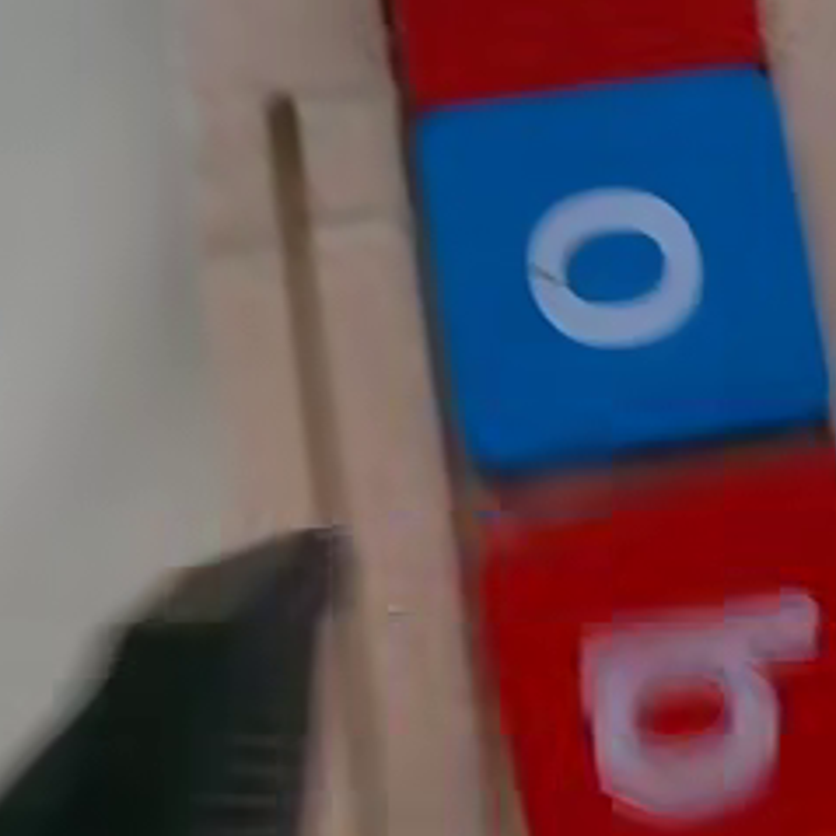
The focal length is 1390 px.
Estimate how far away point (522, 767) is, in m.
0.10
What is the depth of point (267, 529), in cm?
11.2
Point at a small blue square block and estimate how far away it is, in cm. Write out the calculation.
Pixel: (617, 246)
Endpoints: (434, 298), (804, 237)
Span in the image = √((804 - 434)² + (298 - 237)²) = 375 px
True span ≈ 2.9 cm
Distance from the camera = focal length × true span / span in the image = 1390 × 2.9 / 375 = 10.7 cm
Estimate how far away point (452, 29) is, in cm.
11.0
